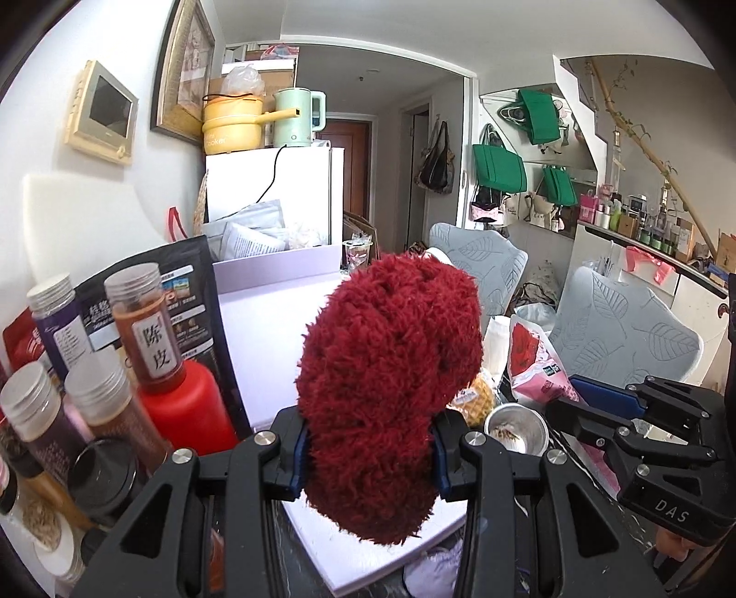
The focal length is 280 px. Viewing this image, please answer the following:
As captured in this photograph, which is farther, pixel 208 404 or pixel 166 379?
pixel 208 404

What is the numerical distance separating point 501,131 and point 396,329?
94.49 inches

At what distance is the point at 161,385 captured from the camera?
0.702 feet

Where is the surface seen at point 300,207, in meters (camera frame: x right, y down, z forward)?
(-0.239, -0.377, 0.961)

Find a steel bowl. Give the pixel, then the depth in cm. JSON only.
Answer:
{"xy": [515, 427], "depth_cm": 35.3}

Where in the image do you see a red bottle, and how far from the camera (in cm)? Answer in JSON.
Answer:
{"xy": [184, 413], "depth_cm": 21.6}

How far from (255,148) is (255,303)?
0.742 m

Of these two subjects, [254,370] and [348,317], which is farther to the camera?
[254,370]

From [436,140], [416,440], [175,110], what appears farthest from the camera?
[436,140]

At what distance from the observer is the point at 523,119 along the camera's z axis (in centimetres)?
160.9

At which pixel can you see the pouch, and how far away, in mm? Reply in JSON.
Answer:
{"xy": [534, 359], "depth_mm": 145}

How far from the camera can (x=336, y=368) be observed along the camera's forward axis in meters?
0.068

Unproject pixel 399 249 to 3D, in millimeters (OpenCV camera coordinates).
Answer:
(408, -749, 3363)

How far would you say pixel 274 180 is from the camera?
0.881m

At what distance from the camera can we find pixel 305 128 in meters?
0.867

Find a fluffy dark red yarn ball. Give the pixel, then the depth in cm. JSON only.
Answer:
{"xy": [391, 382], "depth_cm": 6.9}

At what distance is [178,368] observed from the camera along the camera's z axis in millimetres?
232

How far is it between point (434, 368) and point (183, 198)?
3.307 feet

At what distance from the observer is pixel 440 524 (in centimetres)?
24.9

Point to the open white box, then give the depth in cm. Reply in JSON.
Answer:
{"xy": [276, 331], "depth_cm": 40.3}

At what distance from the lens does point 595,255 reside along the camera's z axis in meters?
1.258

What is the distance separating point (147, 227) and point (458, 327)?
2.059 feet
